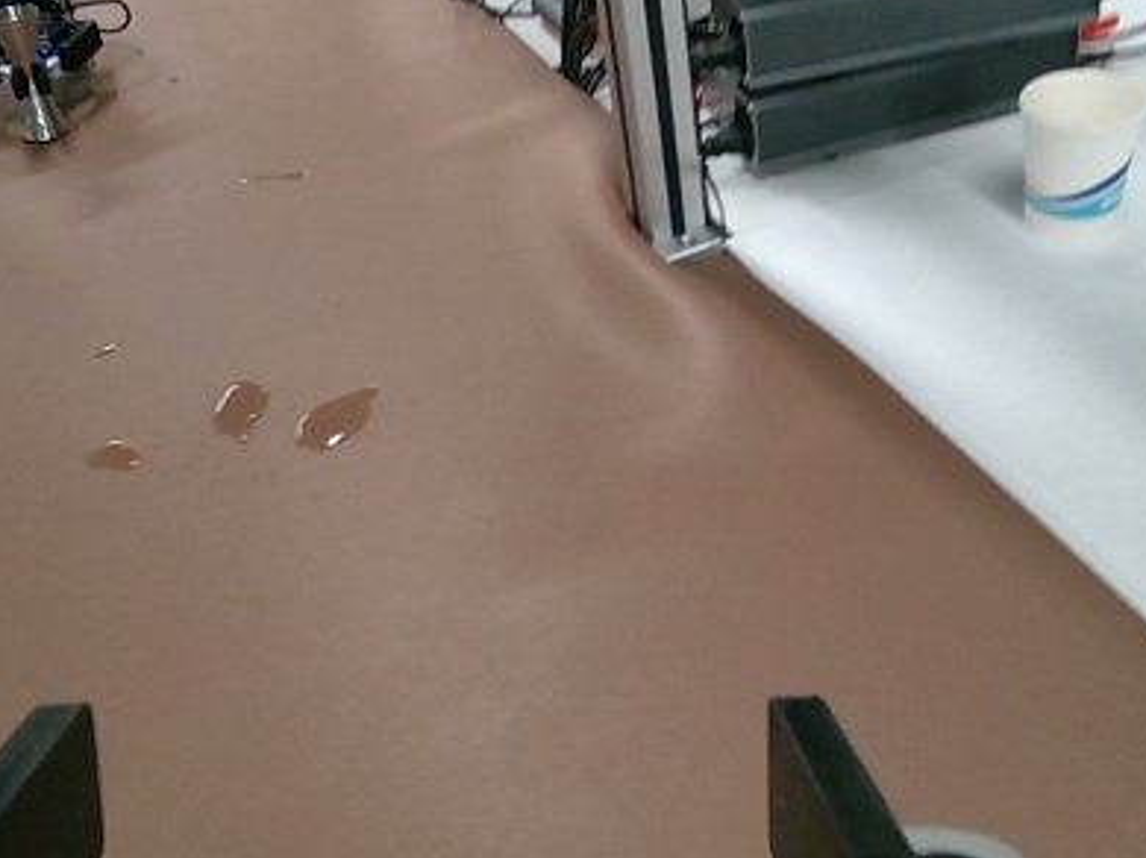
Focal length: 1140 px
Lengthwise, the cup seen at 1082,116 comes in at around 4 inches.
